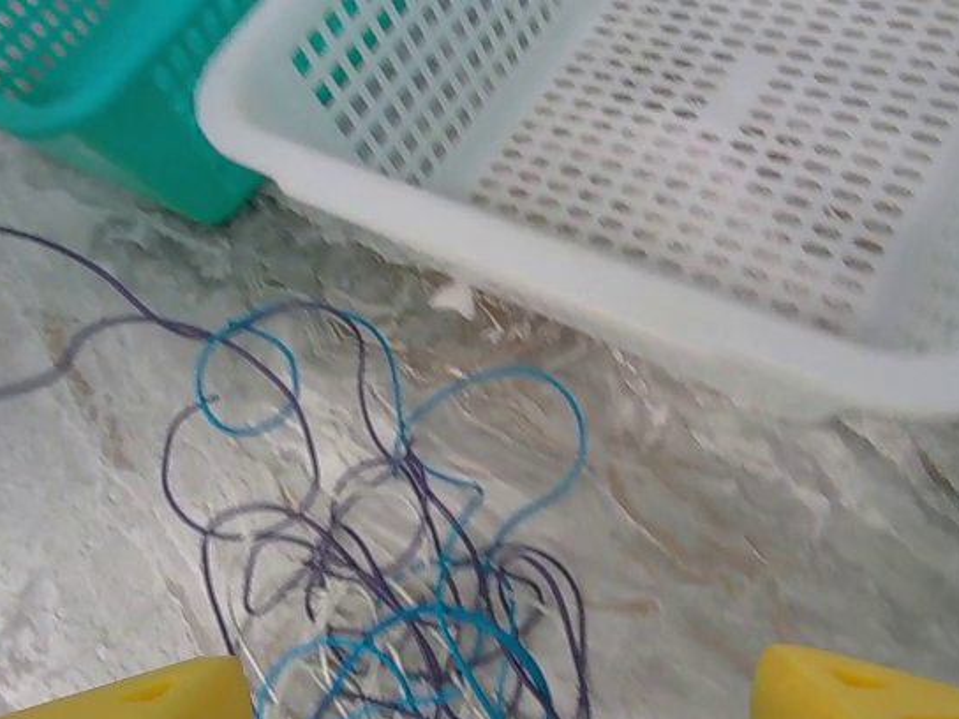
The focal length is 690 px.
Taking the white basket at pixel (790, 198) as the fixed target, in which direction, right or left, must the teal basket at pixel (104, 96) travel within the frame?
right

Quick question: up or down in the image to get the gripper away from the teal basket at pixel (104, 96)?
down

